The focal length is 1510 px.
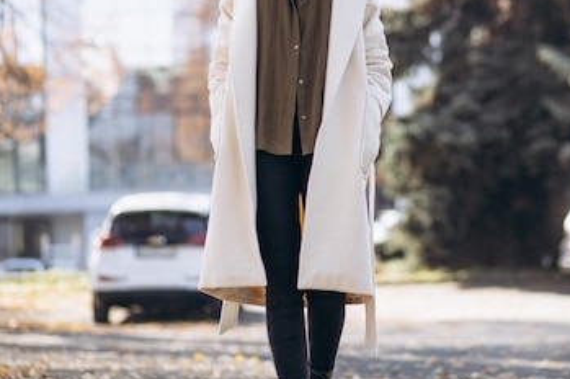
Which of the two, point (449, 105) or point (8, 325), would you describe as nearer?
point (8, 325)

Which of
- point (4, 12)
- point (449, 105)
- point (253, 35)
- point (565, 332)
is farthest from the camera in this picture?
point (449, 105)

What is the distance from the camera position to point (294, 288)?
5.87 metres

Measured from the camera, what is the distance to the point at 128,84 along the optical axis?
211ft

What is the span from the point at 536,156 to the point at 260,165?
81.1ft

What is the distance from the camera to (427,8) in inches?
1233

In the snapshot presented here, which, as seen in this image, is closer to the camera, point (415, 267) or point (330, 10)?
point (330, 10)

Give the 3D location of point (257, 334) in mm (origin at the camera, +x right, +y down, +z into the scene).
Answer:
(-308, 1608, 16927)

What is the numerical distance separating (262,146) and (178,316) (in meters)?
15.2

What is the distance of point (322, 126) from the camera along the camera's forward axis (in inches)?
225

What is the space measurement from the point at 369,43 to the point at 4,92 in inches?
627

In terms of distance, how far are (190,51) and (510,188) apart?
91.1ft

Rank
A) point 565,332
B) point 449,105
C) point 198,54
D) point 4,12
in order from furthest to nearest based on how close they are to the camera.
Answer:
1. point 198,54
2. point 449,105
3. point 4,12
4. point 565,332

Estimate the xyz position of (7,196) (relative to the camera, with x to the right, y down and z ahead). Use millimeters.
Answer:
(-11614, 301, 63908)

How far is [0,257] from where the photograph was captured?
213ft

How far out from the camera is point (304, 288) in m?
5.76

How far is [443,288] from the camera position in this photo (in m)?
28.4

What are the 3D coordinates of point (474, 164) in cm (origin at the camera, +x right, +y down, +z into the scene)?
(383, -51, 3055)

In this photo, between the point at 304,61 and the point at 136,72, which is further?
the point at 136,72

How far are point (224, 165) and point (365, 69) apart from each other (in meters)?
0.66

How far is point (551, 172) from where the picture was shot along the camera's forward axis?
31.1m

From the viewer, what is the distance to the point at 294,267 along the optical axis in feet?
19.2

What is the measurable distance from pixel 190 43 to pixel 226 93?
5323cm
